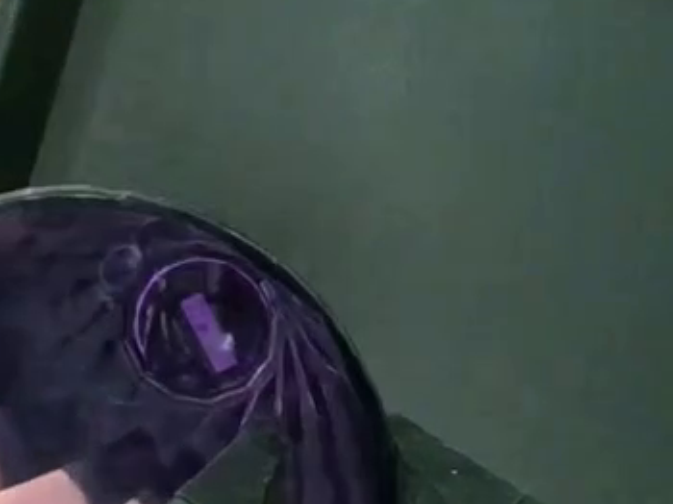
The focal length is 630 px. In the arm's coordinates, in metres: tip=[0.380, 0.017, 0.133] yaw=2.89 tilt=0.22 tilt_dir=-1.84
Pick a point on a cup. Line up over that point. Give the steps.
Cup: pixel (27, 410)
Going straight down, the gripper lands at: (307, 341)
Gap right in the image ≈ -0.061 m
Gap up in the image ≈ 0.004 m
Image right, in the arm's axes = (cos(yaw), sin(yaw)) = (cos(2.89), sin(2.89)) = (-0.969, 0.249)
Image up, in the arm's axes = (-sin(yaw), cos(yaw)) = (-0.249, -0.969)
Move = gap right × image right + gap up × image up = -0.061 × (-0.969, 0.249) + 0.004 × (-0.249, -0.969) = (0.058, -0.019) m
New position = tip + move = (0.380, 0.017) + (0.058, -0.019) = (0.438, -0.002) m
Length of the move = √(0.058² + (-0.019)²) = 0.061 m
Already lined up (within 0.02 m)? 0.061 ≥ 0.02, so no
